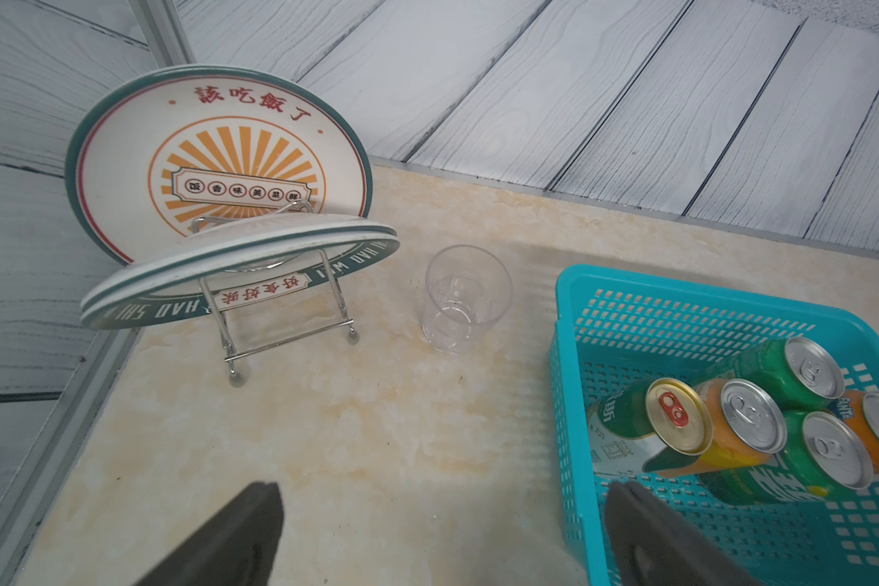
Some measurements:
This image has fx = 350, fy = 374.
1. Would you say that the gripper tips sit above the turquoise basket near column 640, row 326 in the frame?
no
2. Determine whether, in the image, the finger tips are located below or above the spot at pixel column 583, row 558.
above
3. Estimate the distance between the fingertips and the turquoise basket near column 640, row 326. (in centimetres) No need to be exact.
36
